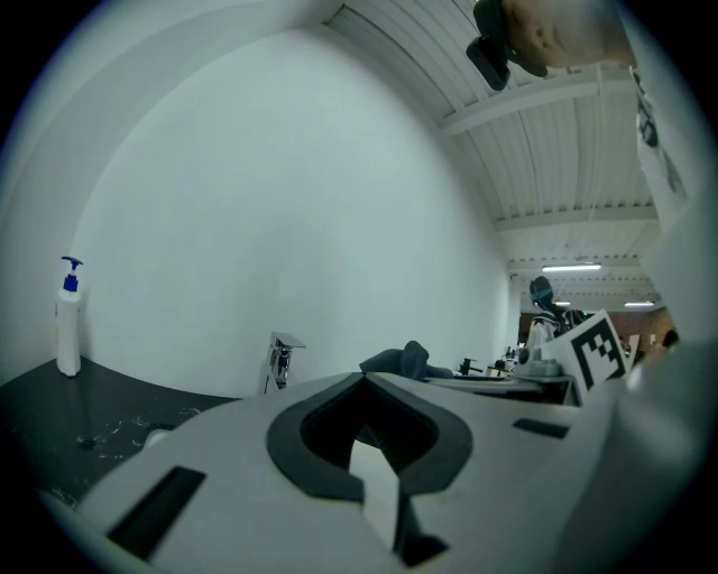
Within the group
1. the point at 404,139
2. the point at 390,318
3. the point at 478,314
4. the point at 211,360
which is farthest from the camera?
the point at 478,314

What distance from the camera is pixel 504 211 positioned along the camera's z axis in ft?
6.22

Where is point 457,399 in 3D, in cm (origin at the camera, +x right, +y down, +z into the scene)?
(4.8, 5.6, 6.8)

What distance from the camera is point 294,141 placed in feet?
1.26

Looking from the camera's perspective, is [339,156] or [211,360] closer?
[211,360]

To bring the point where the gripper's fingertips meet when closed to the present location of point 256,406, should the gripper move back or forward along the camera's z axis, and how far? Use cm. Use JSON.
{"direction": "back", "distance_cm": 5.1}

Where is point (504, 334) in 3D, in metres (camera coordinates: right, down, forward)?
(2.635, 0.873, 2.492)

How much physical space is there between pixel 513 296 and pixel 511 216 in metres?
2.05

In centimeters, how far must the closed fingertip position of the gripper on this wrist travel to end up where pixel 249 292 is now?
34.0

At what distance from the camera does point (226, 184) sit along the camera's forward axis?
29.2 cm

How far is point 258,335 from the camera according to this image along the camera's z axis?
1.126 feet

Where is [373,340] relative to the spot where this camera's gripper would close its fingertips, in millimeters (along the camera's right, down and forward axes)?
(36, 126, 443)

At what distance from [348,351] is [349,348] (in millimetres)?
11

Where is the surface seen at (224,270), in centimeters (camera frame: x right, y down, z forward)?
(-28.7, -3.5, 30.4)

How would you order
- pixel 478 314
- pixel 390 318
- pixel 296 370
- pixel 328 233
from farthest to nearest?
pixel 478 314, pixel 390 318, pixel 328 233, pixel 296 370

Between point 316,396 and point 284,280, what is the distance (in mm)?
354

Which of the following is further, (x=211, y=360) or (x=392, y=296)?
(x=392, y=296)

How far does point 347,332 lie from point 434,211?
31.98 inches

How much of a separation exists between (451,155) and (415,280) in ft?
4.52

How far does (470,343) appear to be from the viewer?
121.6cm

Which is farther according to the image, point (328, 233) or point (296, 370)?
point (328, 233)

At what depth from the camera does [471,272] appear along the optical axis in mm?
1232

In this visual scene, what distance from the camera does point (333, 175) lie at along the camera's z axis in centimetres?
47.0

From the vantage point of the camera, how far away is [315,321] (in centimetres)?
43.1

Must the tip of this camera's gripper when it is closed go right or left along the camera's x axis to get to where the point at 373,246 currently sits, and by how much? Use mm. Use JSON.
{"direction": "right", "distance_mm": 36}

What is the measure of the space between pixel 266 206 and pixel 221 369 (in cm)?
38.7

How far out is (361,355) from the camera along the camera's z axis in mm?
522
